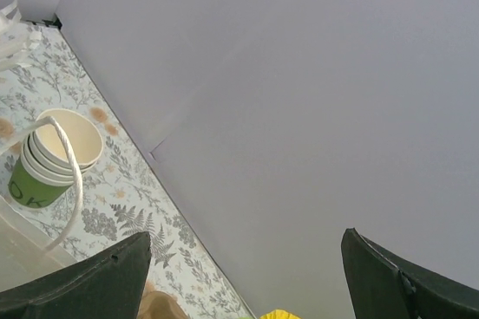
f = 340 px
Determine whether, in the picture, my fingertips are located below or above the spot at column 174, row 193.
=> Below
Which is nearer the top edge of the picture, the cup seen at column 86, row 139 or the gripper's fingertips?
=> The cup seen at column 86, row 139
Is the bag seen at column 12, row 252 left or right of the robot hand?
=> Left
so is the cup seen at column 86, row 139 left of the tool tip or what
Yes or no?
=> Yes
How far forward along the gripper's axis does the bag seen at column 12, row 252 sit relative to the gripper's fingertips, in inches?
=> 2.1 inches
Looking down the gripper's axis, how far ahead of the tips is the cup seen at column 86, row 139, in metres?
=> 0.280 metres
